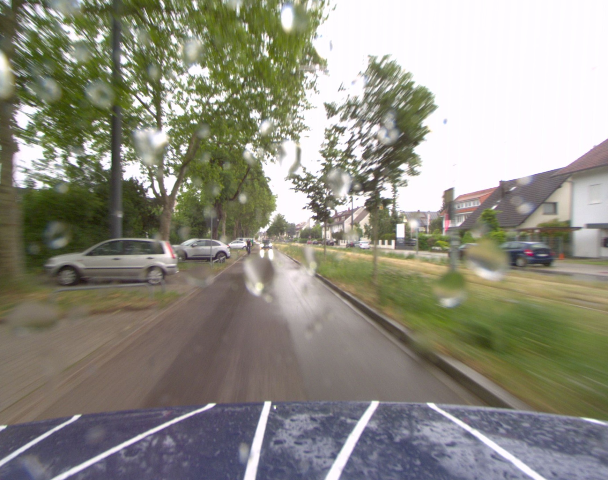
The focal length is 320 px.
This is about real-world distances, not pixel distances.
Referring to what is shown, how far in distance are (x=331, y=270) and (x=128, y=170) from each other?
14.3m

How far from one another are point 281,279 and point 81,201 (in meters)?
10.6

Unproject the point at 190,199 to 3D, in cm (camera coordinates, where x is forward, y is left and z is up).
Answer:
(3885, 1465, 522)

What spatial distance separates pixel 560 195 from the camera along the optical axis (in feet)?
116

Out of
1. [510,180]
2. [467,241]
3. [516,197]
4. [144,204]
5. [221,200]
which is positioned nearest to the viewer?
[144,204]

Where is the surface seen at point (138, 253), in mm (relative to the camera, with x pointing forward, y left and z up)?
(9577, 5346, -438)

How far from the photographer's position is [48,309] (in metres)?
5.49

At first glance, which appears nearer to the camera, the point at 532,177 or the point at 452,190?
the point at 452,190

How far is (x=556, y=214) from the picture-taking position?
35.2 m

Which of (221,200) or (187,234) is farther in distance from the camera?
(187,234)

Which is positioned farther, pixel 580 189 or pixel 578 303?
pixel 580 189

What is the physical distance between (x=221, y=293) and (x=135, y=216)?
52.9 feet

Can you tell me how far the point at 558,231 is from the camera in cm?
2841

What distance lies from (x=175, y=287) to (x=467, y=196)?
8254cm

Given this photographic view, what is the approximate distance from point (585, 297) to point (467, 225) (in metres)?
34.8

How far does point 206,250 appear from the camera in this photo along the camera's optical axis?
67.0 feet

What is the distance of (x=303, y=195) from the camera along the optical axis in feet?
51.3

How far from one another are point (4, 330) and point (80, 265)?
14.5 ft

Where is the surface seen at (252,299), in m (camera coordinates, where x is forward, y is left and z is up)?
(8.74, 1.49, -1.66)

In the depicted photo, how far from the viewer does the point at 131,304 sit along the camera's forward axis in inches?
275

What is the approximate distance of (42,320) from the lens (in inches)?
214

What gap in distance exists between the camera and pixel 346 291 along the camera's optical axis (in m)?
9.16

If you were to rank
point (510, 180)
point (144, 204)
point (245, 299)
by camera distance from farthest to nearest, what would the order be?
point (510, 180) → point (144, 204) → point (245, 299)
